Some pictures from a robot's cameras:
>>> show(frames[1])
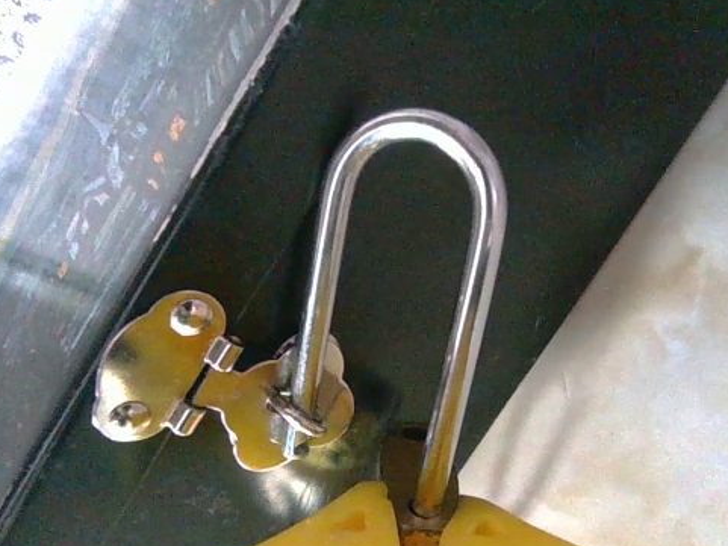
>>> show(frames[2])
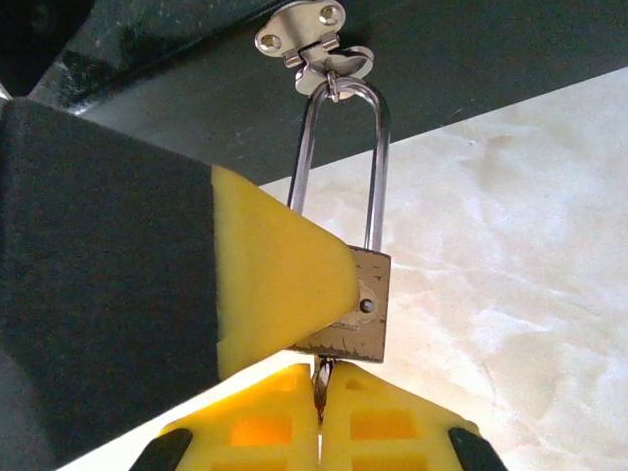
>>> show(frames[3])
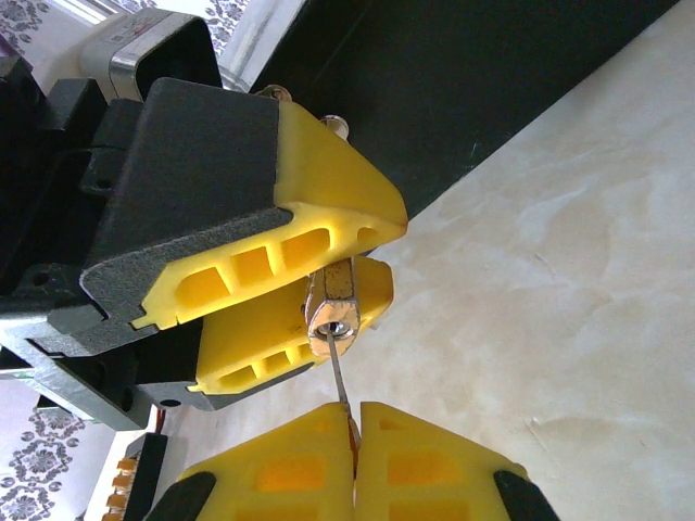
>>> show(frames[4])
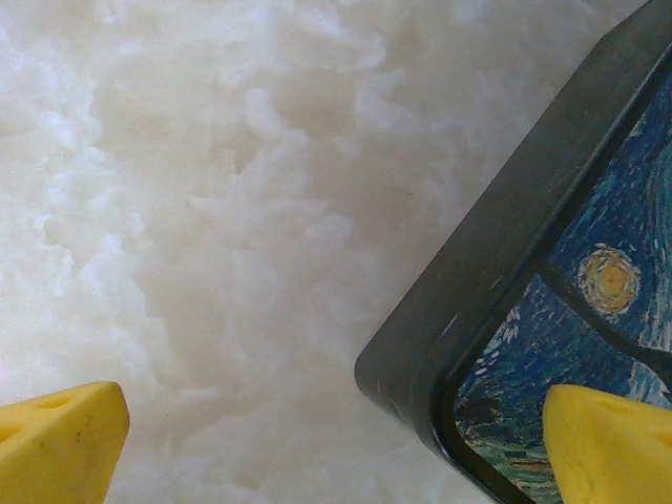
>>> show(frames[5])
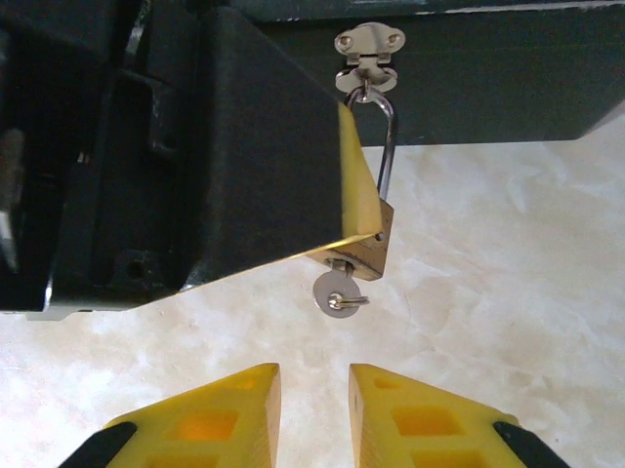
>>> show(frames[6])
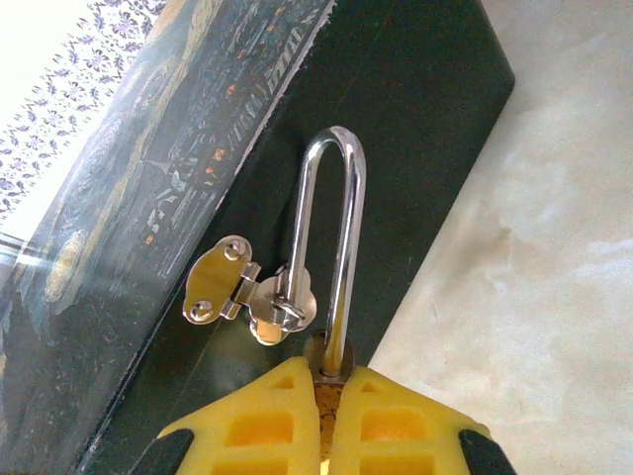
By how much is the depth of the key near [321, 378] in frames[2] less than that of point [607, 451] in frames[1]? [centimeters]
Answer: 2.5
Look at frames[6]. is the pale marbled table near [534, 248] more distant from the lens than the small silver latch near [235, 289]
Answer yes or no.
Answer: yes
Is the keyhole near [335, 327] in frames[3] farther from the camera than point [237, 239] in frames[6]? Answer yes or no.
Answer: yes
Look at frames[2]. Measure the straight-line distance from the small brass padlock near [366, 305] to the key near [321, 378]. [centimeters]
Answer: 1.9
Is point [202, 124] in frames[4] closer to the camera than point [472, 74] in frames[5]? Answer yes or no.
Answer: no
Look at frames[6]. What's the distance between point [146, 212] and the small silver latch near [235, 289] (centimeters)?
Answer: 4.1
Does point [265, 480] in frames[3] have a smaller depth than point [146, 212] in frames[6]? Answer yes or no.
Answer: yes
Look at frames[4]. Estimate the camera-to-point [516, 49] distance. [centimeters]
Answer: 21.4
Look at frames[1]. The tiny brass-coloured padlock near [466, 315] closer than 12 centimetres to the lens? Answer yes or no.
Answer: yes
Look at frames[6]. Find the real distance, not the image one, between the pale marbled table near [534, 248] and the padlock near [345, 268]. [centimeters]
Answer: 7.9
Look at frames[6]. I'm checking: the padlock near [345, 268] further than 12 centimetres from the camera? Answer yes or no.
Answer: no
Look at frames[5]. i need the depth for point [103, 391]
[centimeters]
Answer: 17.6
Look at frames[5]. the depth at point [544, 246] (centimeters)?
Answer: 18.2
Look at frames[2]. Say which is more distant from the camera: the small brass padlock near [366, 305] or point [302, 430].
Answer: small brass padlock near [366, 305]
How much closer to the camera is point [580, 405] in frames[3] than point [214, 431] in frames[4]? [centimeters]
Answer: 5.8
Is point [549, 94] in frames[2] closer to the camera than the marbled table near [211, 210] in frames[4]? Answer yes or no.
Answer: yes
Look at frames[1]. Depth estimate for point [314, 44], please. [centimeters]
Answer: 8.0
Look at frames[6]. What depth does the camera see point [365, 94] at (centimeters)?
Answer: 9.8
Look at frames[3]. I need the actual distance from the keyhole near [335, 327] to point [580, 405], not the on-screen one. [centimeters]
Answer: 6.3
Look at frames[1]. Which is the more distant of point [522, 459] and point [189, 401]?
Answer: point [522, 459]
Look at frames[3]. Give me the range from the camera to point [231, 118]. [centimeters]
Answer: 9.6
